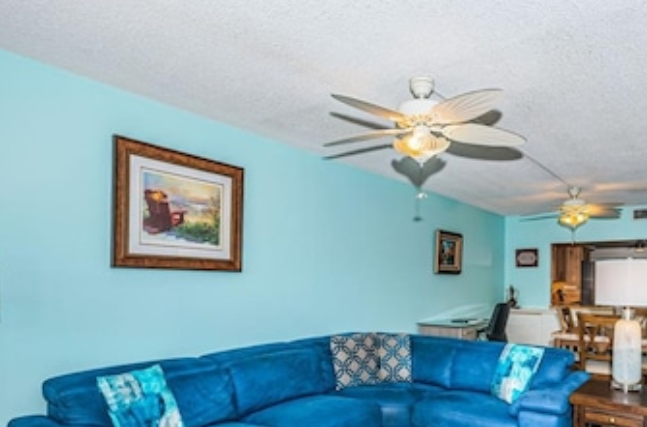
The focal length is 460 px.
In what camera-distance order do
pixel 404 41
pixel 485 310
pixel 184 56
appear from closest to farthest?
pixel 404 41
pixel 184 56
pixel 485 310

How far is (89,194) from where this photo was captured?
2.95 metres

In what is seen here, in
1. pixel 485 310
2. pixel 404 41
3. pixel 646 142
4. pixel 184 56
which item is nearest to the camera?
pixel 404 41

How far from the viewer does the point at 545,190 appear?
16.7 feet

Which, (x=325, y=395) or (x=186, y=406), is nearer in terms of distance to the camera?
(x=186, y=406)

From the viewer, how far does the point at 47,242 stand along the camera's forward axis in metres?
2.78

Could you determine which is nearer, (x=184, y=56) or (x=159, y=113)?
(x=184, y=56)

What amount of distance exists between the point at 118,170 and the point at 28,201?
0.48m

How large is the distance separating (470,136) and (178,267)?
81.6 inches

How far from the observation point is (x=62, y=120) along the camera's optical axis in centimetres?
291

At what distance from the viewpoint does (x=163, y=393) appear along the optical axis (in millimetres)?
2667

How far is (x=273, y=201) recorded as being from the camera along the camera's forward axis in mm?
3896

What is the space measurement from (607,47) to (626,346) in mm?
1800

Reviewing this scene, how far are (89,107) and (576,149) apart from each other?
11.3ft

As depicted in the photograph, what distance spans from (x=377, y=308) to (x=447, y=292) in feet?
4.96

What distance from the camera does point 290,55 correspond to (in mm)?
2451

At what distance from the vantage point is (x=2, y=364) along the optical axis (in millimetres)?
2552

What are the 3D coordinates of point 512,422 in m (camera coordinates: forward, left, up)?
(2.66, -1.25, -1.38)

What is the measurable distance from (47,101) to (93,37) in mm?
572

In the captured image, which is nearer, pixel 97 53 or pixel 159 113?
pixel 97 53

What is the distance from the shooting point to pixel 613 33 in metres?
1.92

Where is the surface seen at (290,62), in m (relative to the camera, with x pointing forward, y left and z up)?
(2.54, 0.12, 0.75)

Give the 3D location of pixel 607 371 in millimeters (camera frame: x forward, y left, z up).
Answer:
(5332, -3874, -2149)
